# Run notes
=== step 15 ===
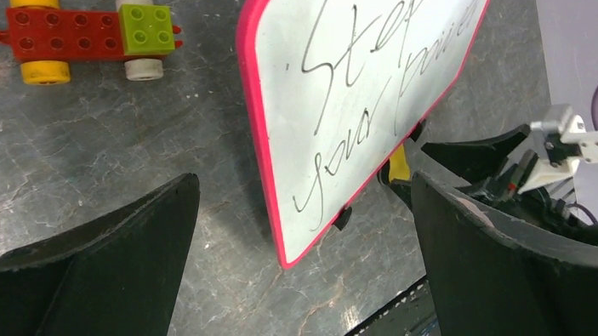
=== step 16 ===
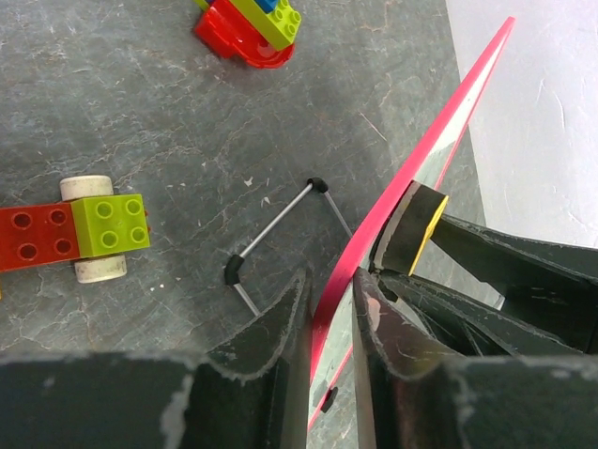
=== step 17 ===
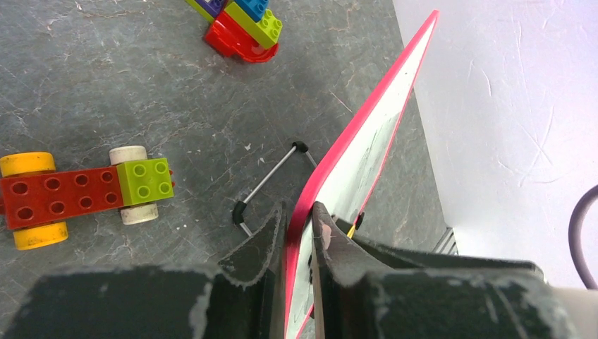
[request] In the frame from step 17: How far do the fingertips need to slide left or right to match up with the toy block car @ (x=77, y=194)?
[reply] left 155 millimeters
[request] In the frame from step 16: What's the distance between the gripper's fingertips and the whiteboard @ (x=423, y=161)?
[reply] 68 millimeters
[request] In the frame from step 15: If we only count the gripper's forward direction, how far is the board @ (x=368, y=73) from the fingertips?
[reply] 107 millimeters
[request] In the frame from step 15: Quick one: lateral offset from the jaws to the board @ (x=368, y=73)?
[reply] right 43 millimeters
